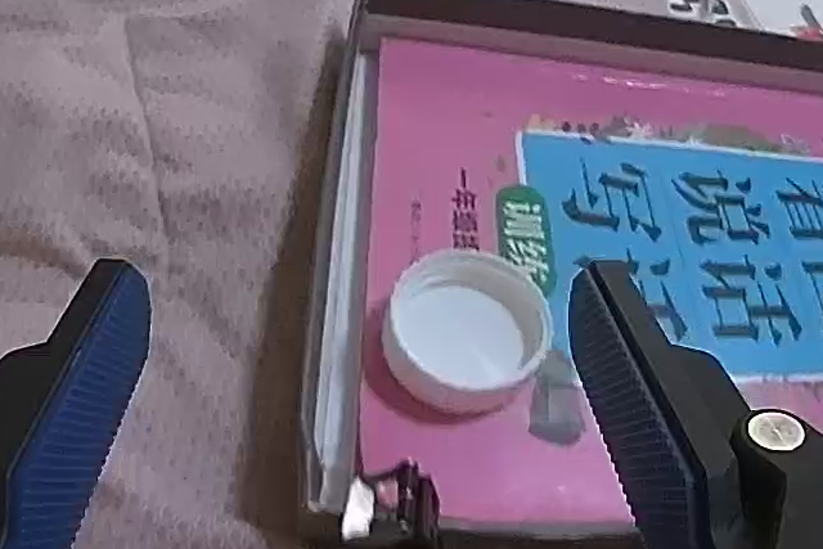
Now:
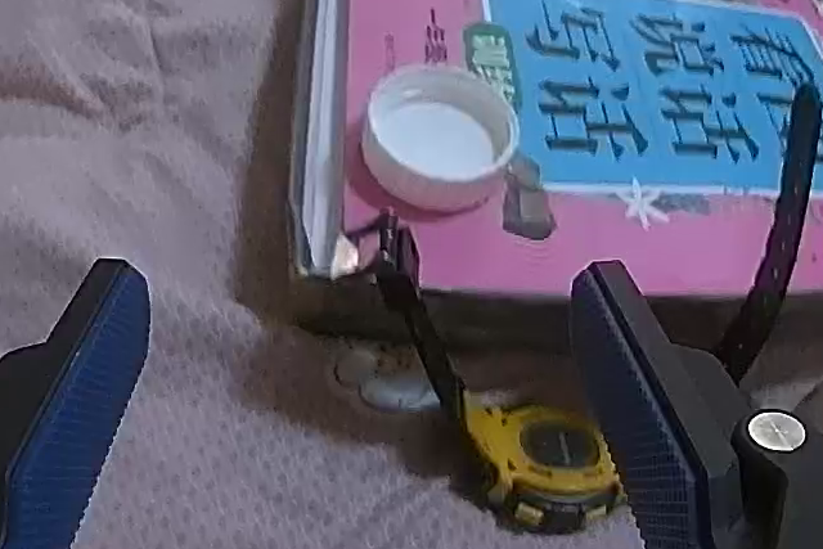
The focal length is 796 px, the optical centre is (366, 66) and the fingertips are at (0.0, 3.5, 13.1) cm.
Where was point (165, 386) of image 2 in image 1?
out of view
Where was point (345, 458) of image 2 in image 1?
out of view
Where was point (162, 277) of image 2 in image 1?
[164, 487]
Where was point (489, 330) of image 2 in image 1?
out of view
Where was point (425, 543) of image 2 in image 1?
out of view
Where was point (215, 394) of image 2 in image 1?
out of view
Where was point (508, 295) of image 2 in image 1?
[529, 531]
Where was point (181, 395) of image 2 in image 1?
out of view
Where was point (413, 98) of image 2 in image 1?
[439, 283]
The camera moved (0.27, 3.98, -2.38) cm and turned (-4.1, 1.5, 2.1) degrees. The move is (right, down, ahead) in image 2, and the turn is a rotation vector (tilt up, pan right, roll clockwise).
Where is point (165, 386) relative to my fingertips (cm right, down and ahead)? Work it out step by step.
Match in image 1: out of view, so can't triangulate
Depth: about 19.4 cm
Right of the camera: about -5.3 cm
Down from the camera: about 8.5 cm
From the fingertips = (right, down, depth) - fingertips = (-5.3, 8.5, 19.4) - (0.0, 3.5, 13.1) = (-5.3, 5.0, 6.3) cm
Between the fingers? no
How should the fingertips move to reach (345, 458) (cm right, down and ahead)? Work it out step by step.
Match in image 1: out of view, so can't triangulate
Depth: about 19.2 cm
Right of the camera: about -0.6 cm
Down from the camera: about 10.3 cm
From the fingertips = (right, down, depth) - fingertips = (-0.6, 10.3, 19.2) - (0.0, 3.5, 13.1) = (-0.6, 6.8, 6.1) cm
Between the fingers? no
